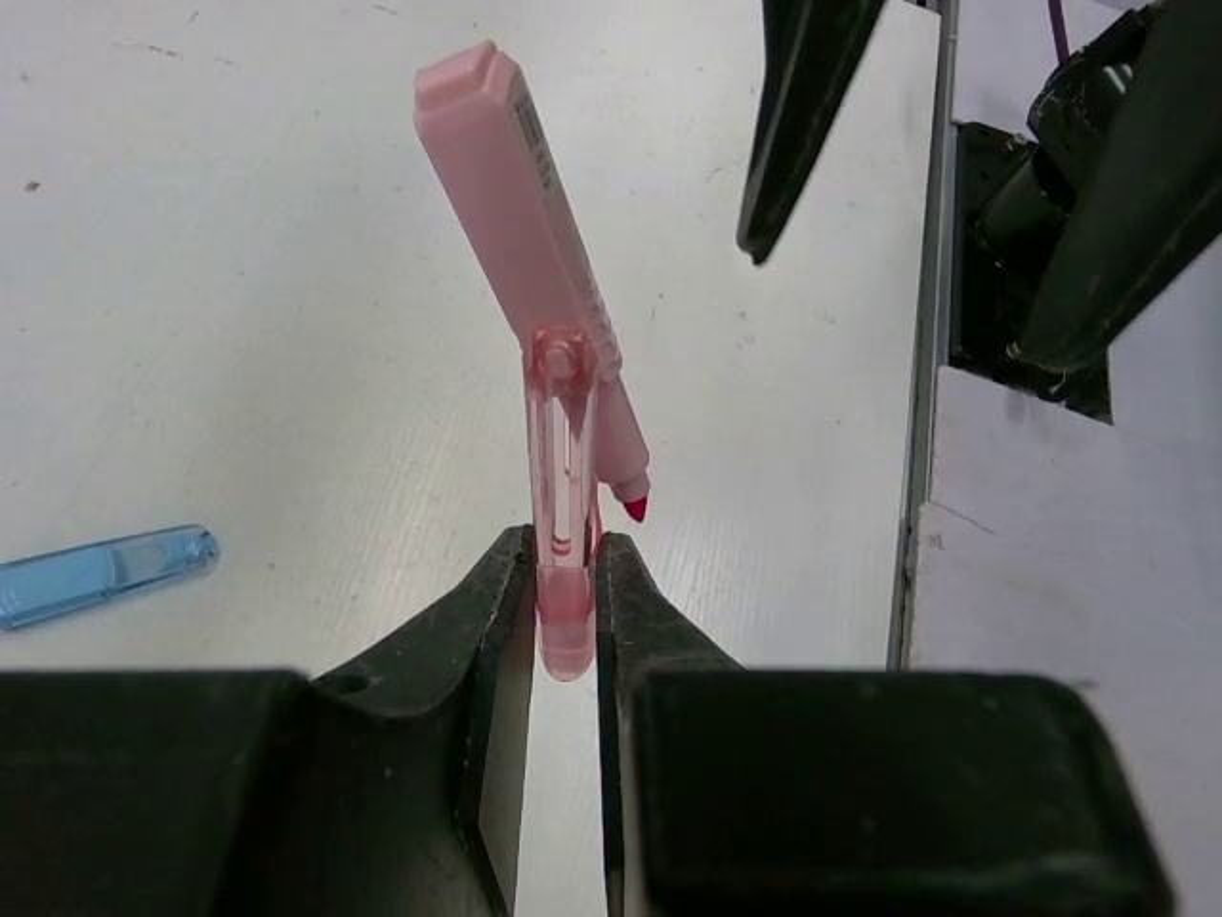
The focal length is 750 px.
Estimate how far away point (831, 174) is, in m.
0.49
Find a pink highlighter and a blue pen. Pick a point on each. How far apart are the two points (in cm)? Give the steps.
Pink highlighter: pixel (478, 119), depth ≈ 9.3 cm
Blue pen: pixel (58, 583), depth ≈ 30.2 cm
Difference in the image plane ≈ 22.4 cm
Depth difference = 30.2 − 9.3 = 20.9 cm
Distance = √(difference in the image plane² + depth difference²) = √(22.4² + 20.9²) = 30.6 cm
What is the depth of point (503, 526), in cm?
35.9
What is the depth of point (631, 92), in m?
0.48
